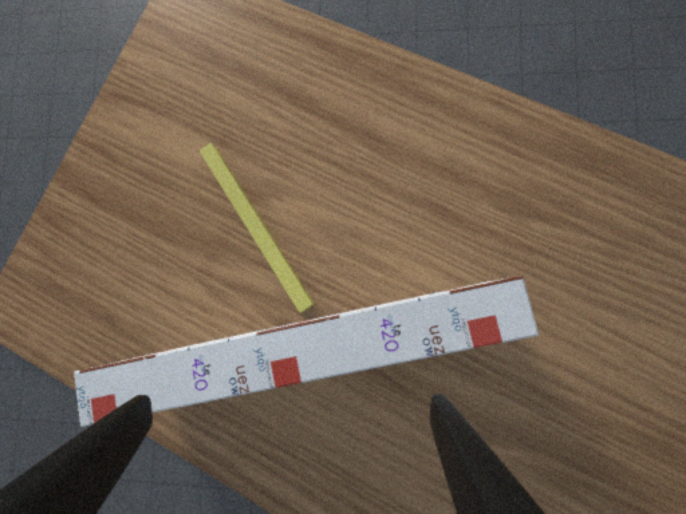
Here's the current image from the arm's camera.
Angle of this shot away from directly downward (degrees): 9 degrees
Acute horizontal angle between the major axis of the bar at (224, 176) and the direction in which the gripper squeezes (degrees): 57 degrees
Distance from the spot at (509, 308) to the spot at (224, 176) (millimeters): 187 mm
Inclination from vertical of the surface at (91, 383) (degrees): 90 degrees
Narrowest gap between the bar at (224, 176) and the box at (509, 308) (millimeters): 6 mm
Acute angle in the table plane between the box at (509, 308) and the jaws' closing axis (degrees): 12 degrees
